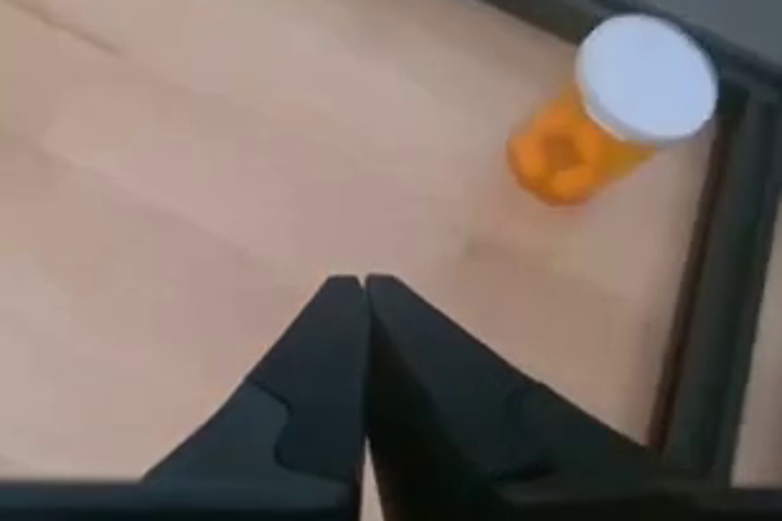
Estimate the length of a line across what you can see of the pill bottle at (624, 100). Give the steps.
Actual size ≈ 7.6 cm
Edges: (533, 192), (689, 36)
Size in pixels = √((689 − 533)² + (192 − 36)²) = 221 px
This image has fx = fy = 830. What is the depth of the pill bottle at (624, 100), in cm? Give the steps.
Depth = focal length × actual size / size in pixels = 830 × 7.6 / 221 = 28.5 cm
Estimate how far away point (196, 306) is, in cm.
27.8
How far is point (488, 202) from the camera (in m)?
0.31
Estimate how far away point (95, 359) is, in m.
0.27
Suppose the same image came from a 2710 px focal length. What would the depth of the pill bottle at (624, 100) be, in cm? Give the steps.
Depth = focal length × actual size / size in pixels = 2710 × 7.6 / 221 = 93.2 cm
